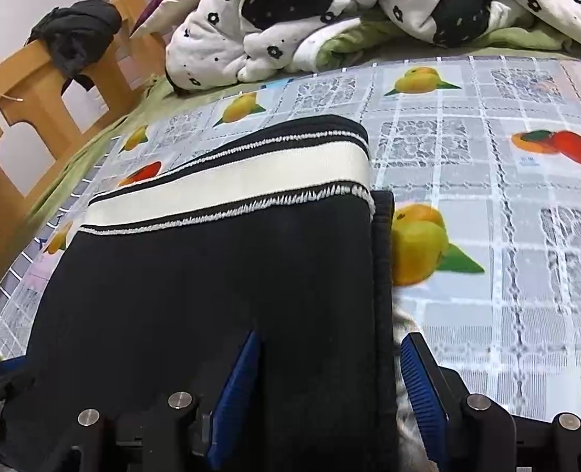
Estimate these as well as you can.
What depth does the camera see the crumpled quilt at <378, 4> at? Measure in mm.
373 mm

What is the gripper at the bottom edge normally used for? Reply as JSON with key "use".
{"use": "grasping and holding objects"}

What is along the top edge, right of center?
crumpled black-and-white patterned bedding

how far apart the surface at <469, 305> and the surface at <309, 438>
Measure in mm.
109 mm

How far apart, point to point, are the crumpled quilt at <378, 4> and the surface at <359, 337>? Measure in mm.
471 mm

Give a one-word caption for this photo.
Fabric

